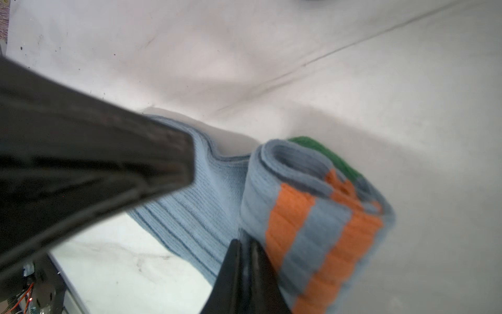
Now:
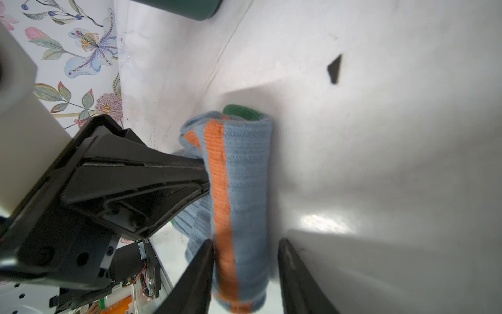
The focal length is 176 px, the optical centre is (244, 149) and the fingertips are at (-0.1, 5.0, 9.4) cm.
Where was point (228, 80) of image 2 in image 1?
[318, 101]
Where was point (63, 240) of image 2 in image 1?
out of view
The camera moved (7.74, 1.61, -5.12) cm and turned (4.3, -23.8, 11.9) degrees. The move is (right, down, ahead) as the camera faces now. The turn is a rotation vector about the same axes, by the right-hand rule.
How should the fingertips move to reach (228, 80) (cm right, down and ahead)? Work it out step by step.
In image 1: (318, 101)
Lens distortion: small
Corrected for the turn = (318, 101) rotated by (-4.3, 23.8, -11.9) degrees = (410, 75)
Shift in x = 410 - 228 = 182 px
Pixels from centre = 410 - 244 = 166 px
Depth = (focal length * move right - pixels from centre * move ahead) / shift = (176 * 7.74 - 166 * (-5.12)) / 182 = (1362.24 - (-849.92)) / 182 = 2212.16 / 182 = 12.2 cm
Right of the camera: about -1.1 cm
Down from the camera: about -4.4 cm
Offset = (right, down, depth) - fingertips = (-1.1, -4.4, 12.2) - (-0.1, 5.0, 9.4) = (-1.0, -9.4, 2.8) cm
Between the fingers? no
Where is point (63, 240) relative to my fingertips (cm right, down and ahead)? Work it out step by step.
In image 1: out of view, so can't triangulate
Estimated depth: about 9.0 cm
Right of the camera: about -9.3 cm
Down from the camera: about 4.4 cm
Offset = (right, down, depth) - fingertips = (-9.3, 4.4, 9.0) - (-0.1, 5.0, 9.4) = (-9.2, -0.6, -0.4) cm
Between the fingers? no
